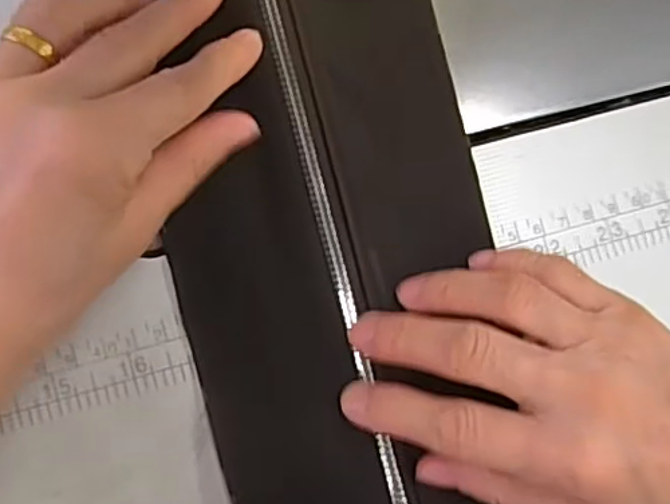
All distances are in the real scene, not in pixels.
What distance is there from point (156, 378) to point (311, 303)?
0.191ft

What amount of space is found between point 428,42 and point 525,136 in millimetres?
50

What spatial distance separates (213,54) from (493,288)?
11.8cm

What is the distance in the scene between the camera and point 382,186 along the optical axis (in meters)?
0.27

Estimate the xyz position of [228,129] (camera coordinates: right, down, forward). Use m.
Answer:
(-0.035, -0.041, 0.252)

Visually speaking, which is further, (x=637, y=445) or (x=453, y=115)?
(x=453, y=115)

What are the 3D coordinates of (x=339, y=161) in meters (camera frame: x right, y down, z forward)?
(0.002, -0.032, 0.266)

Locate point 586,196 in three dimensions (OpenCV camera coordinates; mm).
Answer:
(94, -21, 275)

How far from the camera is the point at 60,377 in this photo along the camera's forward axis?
0.848ft

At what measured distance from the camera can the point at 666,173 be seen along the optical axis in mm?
278

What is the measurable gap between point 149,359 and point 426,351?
0.313ft

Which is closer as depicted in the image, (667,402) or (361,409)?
(667,402)

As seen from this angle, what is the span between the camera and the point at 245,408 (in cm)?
26.1

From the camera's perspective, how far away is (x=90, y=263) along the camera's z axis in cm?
22.1

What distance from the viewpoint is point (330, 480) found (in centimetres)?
25.8

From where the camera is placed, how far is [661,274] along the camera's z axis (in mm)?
277

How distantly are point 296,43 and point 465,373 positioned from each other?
0.424 ft

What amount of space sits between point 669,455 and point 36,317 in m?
0.19

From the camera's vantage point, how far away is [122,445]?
26.0cm

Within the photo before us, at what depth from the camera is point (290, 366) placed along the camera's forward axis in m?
0.26
